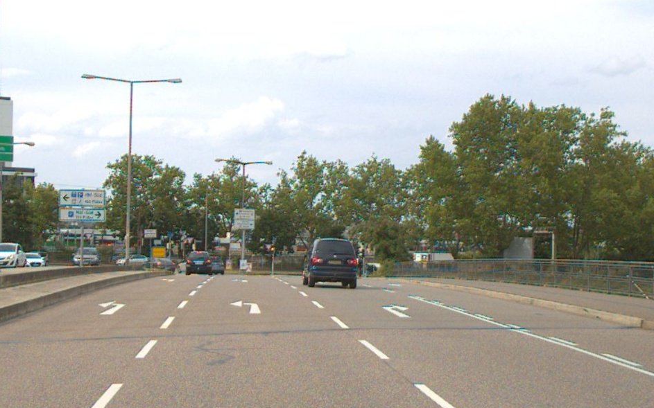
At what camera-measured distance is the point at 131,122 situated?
2492 inches

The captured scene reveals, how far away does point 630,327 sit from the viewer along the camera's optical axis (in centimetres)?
2295

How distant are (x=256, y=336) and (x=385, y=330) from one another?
2.66m

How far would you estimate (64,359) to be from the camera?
1465 cm

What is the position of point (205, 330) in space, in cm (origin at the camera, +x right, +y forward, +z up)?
(-212, 1941, -210)

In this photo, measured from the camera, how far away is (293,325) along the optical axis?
20.2 m

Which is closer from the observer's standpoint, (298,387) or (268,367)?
(298,387)

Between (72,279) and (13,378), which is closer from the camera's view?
(13,378)

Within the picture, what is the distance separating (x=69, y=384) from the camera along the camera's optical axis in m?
12.1

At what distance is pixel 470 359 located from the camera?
15408 millimetres

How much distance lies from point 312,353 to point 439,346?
7.74ft

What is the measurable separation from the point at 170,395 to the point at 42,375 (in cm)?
226

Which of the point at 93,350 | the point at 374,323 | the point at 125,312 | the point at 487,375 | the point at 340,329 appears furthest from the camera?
the point at 125,312

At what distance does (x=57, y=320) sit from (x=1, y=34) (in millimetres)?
9445

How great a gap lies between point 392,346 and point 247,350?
92.0 inches

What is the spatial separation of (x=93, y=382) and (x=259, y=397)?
2.24 meters

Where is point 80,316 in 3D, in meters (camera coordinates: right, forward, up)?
(-5.08, 22.78, -2.21)

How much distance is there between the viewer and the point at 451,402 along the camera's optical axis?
432 inches

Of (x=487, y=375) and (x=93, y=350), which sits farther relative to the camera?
(x=93, y=350)

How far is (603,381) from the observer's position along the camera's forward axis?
1334cm

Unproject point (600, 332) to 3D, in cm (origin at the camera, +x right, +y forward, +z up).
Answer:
(518, 2148, -233)

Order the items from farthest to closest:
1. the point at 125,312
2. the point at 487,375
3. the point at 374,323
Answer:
1. the point at 125,312
2. the point at 374,323
3. the point at 487,375

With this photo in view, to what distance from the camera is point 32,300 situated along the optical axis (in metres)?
24.3
